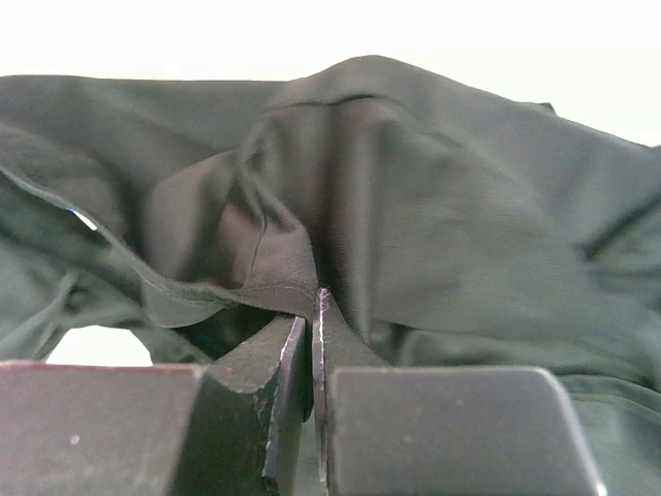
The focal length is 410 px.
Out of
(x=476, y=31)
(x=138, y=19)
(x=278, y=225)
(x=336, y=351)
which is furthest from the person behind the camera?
(x=138, y=19)

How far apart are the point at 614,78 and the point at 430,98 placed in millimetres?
101

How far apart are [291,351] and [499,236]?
154 millimetres

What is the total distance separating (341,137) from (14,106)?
0.17 meters

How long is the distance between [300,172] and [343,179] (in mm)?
24

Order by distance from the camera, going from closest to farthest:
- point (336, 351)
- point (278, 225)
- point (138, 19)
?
point (336, 351) → point (278, 225) → point (138, 19)

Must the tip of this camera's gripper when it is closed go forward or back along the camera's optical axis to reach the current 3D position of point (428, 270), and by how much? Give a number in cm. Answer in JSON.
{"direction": "forward", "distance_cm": 6.1}

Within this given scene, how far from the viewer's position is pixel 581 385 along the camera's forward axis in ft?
0.72

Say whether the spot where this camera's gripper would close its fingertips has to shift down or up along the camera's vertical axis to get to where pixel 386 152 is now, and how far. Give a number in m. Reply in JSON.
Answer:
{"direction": "up", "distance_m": 0.067}

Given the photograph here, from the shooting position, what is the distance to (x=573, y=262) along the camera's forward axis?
8.33 inches

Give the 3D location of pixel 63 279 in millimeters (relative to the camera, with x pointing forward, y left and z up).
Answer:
(236, 158, -15)

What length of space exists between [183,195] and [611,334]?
24.4 centimetres

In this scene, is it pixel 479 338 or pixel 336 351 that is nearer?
pixel 336 351

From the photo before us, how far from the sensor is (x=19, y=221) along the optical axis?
0.23m

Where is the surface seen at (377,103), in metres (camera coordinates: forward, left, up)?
(0.200, -0.023, 0.074)

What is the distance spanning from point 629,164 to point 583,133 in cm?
3.0

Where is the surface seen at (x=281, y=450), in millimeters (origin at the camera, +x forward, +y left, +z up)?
(64, 8, -31)

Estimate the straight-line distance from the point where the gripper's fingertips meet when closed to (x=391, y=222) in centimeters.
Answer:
7.6

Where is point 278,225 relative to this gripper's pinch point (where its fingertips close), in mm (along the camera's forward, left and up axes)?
(47, 19, 30)

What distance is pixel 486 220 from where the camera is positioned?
0.20 m

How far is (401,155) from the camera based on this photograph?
0.20 metres

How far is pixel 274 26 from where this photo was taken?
0.23m

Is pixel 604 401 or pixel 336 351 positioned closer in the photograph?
pixel 336 351

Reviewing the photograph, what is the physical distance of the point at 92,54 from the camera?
0.797ft

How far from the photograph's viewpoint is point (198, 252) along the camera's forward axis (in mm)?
219

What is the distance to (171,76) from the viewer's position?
0.785 feet

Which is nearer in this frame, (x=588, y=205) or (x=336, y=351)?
(x=336, y=351)
